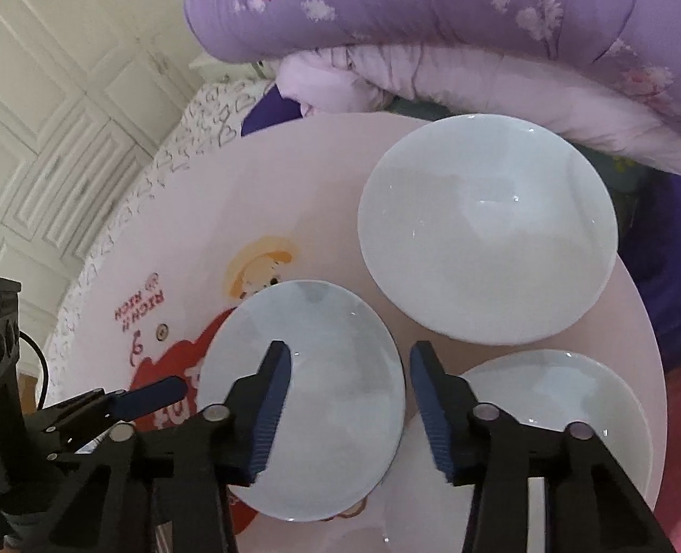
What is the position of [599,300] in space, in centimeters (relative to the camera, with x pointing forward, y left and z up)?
(15.7, -15.9, -1.7)

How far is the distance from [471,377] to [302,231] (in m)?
0.17

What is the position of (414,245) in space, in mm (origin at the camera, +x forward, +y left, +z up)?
(164, -37, 15)

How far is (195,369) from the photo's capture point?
0.24 meters

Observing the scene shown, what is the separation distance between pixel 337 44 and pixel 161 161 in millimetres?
1120

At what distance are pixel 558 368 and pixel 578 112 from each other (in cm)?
41.7

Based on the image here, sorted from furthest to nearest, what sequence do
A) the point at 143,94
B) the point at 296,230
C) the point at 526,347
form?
the point at 143,94
the point at 296,230
the point at 526,347

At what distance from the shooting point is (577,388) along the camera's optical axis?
0.340 ft

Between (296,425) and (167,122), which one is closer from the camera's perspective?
(296,425)

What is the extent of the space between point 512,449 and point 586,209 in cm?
12.5

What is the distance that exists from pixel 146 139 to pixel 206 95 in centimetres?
55.4

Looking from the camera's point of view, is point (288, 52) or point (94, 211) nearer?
point (288, 52)

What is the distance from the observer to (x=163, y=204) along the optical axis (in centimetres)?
34.5

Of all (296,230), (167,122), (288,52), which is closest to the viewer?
(296,230)

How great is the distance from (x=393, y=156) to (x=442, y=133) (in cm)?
3.2

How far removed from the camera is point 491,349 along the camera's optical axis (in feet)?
0.57

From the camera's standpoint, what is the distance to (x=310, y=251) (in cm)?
24.5

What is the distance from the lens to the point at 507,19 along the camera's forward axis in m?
0.23

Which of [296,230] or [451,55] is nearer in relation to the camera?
[296,230]

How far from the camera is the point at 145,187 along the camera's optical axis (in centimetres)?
119.2

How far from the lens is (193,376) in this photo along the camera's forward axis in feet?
0.78

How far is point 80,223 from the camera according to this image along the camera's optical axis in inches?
53.61

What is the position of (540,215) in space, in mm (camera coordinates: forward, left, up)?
(154, -109, 32)
